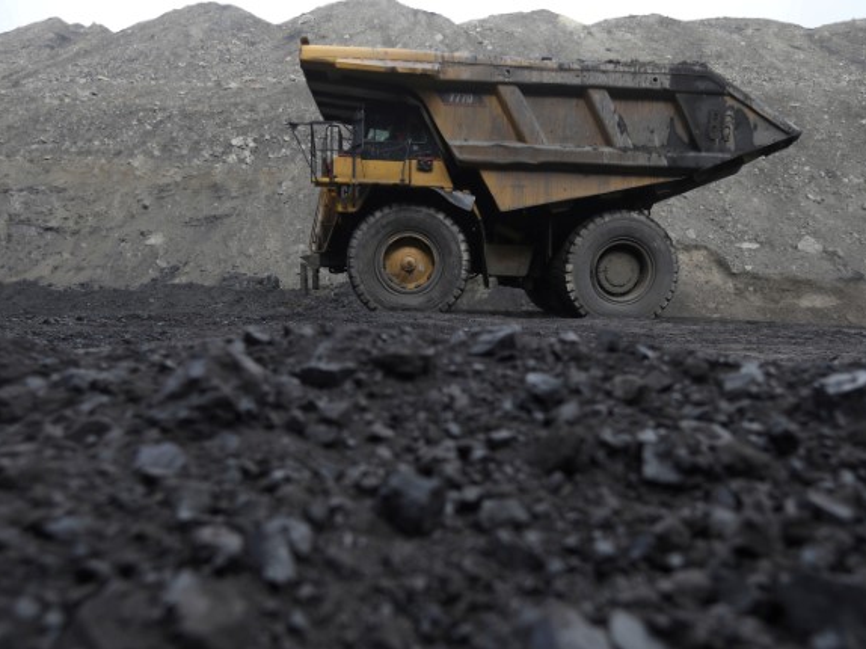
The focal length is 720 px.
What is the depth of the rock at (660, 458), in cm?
208.4
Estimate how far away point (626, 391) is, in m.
2.502
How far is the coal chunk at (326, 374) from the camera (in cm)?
251.6
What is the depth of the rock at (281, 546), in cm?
166.2
